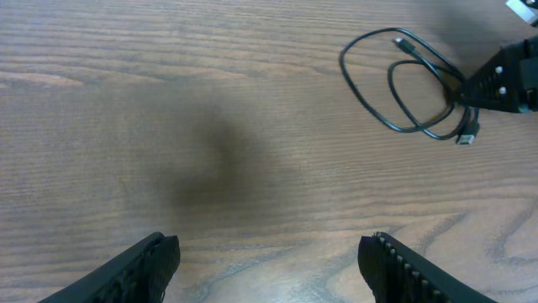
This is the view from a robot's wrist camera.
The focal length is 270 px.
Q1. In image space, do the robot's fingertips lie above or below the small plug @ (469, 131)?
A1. below

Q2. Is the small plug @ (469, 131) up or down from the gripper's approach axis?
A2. down

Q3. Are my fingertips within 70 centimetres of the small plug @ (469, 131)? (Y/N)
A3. Y

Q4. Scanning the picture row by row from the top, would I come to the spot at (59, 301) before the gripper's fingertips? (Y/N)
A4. N

